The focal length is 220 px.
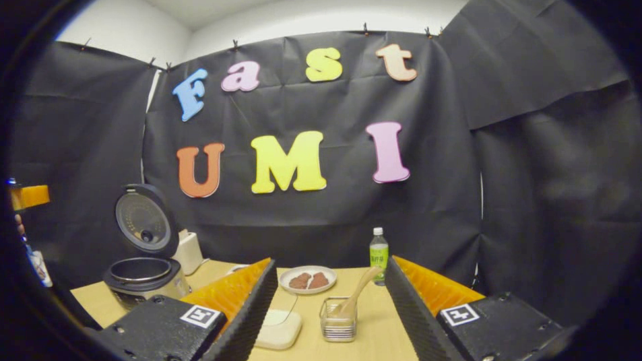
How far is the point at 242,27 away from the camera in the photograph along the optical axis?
4.155 ft

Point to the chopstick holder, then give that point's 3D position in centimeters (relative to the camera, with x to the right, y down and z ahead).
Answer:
(337,321), at (3.2, 34.0, 36.3)

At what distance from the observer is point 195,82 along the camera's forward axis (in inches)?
40.23

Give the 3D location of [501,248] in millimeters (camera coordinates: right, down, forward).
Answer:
(775, 342, 638)

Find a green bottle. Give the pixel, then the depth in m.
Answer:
(378, 256), 0.635 m

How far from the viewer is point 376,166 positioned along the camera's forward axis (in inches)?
36.14

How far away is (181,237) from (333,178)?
29.05 inches

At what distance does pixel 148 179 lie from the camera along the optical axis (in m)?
0.982

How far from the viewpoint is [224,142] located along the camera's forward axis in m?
0.994

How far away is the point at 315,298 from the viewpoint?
0.572 meters

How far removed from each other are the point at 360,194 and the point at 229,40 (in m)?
1.673

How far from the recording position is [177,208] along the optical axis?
98.4 cm

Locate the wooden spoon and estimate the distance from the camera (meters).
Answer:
(360, 287), 0.413 meters

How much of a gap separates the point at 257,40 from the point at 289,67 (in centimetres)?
42.1

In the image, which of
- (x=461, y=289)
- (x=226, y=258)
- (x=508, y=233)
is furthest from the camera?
(x=226, y=258)

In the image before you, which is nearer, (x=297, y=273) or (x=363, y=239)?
(x=297, y=273)

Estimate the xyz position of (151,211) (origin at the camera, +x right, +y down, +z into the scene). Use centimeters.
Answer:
(-49.8, 10.5, 47.8)

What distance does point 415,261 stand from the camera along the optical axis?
859mm

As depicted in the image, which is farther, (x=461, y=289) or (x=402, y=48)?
(x=402, y=48)

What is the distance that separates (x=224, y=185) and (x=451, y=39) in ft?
5.073
